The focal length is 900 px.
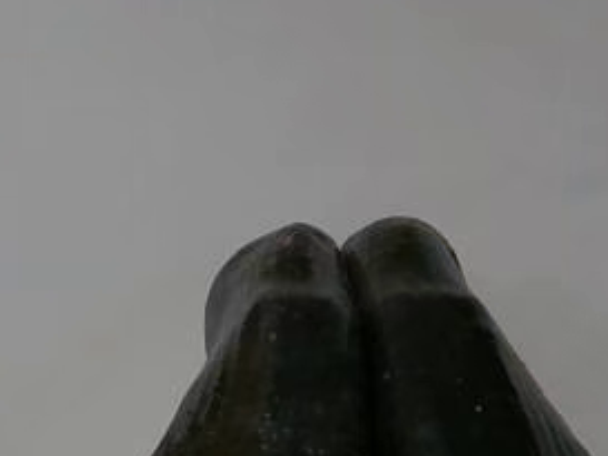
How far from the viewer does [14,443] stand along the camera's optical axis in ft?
0.462

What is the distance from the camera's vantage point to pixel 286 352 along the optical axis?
0.066 m

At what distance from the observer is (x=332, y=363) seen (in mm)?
67

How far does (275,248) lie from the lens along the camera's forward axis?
87mm

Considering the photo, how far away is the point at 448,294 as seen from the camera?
0.245 feet

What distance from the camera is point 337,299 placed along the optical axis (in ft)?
0.245

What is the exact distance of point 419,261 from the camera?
0.083 meters

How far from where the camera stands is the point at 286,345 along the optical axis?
0.066 m

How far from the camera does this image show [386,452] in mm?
62

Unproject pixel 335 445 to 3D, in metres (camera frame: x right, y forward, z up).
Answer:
(0.002, 0.061, -0.015)
